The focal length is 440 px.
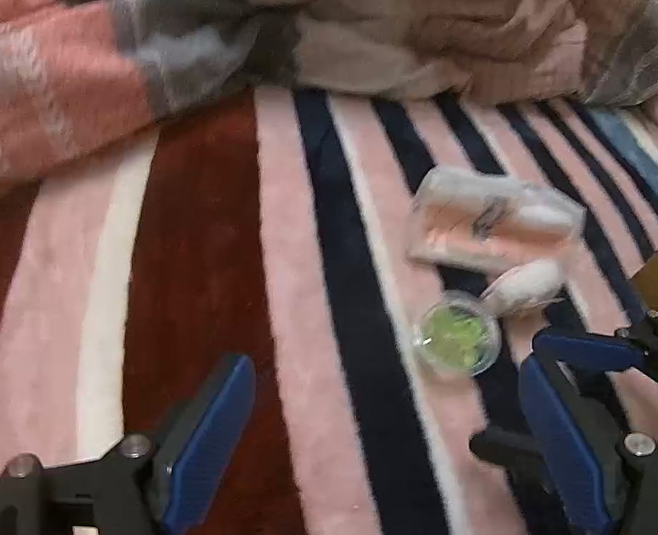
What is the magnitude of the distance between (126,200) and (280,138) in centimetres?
12.2

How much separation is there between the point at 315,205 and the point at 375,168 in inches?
2.54

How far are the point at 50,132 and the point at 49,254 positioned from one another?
70 mm

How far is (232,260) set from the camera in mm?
231

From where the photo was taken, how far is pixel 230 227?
0.803 feet

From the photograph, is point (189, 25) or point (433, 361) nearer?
point (433, 361)

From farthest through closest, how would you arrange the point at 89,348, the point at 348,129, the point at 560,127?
1. the point at 560,127
2. the point at 348,129
3. the point at 89,348

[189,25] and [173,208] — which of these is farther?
[189,25]

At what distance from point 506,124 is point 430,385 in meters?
0.29

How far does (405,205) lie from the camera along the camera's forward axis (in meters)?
0.29

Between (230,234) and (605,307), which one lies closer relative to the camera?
(230,234)

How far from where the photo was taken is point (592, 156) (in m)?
0.39

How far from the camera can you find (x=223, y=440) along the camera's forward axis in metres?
0.10

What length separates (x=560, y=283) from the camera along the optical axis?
0.23 metres

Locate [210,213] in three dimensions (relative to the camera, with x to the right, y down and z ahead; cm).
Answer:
(-7.0, -3.1, 24.8)

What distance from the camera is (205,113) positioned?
1.003 feet

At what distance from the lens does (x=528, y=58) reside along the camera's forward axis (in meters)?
0.37

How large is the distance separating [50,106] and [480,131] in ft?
1.14

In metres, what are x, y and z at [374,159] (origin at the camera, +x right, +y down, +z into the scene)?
(0.033, -0.080, 0.313)

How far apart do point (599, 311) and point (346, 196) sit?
7.64 inches

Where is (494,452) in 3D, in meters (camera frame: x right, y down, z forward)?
(0.063, 0.075, 0.154)

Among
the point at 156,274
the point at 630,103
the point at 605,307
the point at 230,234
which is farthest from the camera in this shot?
the point at 630,103

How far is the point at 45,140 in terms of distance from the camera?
211 mm
